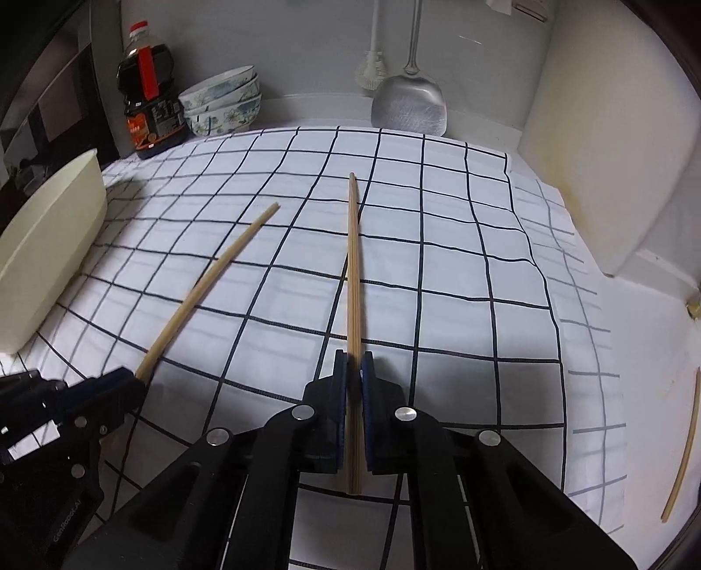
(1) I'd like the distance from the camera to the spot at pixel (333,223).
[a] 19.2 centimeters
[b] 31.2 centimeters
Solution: [a]
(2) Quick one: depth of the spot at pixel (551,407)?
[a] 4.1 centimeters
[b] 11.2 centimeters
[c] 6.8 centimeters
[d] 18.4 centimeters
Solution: [b]
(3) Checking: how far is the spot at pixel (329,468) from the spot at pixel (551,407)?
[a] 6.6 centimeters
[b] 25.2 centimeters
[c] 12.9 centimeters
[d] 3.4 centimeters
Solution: [c]
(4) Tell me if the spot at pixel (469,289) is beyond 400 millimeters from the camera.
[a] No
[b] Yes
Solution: [a]
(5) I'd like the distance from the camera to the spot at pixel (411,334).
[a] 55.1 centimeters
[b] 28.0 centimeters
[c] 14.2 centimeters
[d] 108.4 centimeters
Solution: [c]
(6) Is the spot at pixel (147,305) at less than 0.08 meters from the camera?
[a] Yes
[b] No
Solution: [b]
